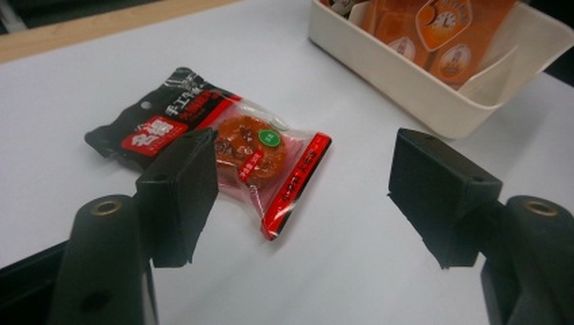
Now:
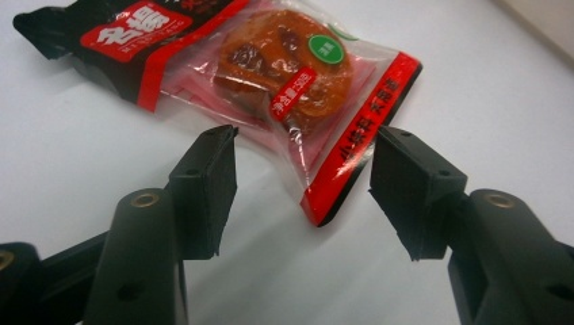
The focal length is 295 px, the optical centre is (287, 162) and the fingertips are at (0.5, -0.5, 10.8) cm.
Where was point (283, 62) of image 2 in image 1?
[244, 148]
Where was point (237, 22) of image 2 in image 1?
[215, 125]
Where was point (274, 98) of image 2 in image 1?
[240, 169]
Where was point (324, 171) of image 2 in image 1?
[272, 208]
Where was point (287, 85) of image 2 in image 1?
[247, 162]
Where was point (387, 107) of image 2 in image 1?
[309, 168]
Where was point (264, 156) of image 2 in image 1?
[237, 204]
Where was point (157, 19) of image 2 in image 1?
[166, 127]
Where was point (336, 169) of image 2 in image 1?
[279, 207]
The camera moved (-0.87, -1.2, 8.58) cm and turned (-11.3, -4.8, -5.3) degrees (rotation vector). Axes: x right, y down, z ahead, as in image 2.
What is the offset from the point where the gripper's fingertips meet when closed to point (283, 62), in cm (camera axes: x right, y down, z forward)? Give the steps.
In image 1: (244, 148)
Lens distortion: small
Corrected for the turn = (244, 148) rotated by (11.3, 4.8, 5.3) degrees = (272, 86)
Parallax in y = 86 − 62 = 24 px
Pixels from centre = 86 − 162 = -76 px
Depth = (focal length × move down − pixels from centre × move ahead) / parallax = (295 × (-1.2) − (-76) × 8.58) / 24 = (-354 − (-652.08)) / 24 = 298.08 / 24 = 12.4 cm
Right of the camera = (x − centre x) × depth / focal length = (283 − 287) × 12.4 / 295 = -0.2 cm
Down from the camera = (y − centre y) × depth / focal length = (62 − 162) × 12.4 / 295 = -4.2 cm
From the fingertips = (right, down, depth) − fingertips = (-0.2, -4.2, 12.4) − (0.5, -0.5, 10.8) = (-0.7, -3.7, 1.6) cm
Between the fingers? no
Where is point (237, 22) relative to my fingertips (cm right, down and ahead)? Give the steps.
In image 1: (215, 125)
Lens distortion: small
Corrected for the turn = (215, 125) rotated by (11.3, 4.8, 5.3) degrees = (245, 59)
Parallax in y = 59 − 22 = 37 px
Pixels from centre = 59 − 162 = -103 px
Depth = (focal length × move down − pixels from centre × move ahead) / parallax = (295 × (-1.2) − (-103) × 8.58) / 37 = (-354 − (-883.74)) / 37 = 529.74 / 37 = 14.3 cm
Right of the camera = (x − centre x) × depth / focal length = (237 − 287) × 14.3 / 295 = -2.4 cm
Down from the camera = (y − centre y) × depth / focal length = (22 − 162) × 14.3 / 295 = -6.8 cm
From the fingertips = (right, down, depth) − fingertips = (-2.4, -6.8, 14.3) − (0.5, -0.5, 10.8) = (-2.9, -6.3, 3.5) cm
Between the fingers? no
